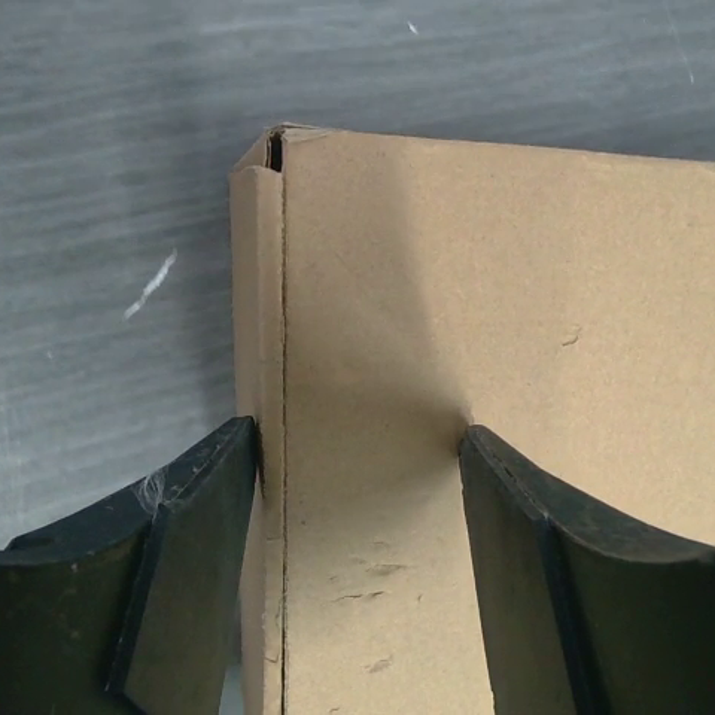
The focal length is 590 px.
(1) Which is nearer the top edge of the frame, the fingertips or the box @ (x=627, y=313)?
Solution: The box @ (x=627, y=313).
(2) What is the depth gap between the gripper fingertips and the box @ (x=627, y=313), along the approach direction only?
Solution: 1.1 in.
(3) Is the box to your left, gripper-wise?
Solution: No.
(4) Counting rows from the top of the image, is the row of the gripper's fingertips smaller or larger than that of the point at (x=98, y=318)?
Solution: Larger.
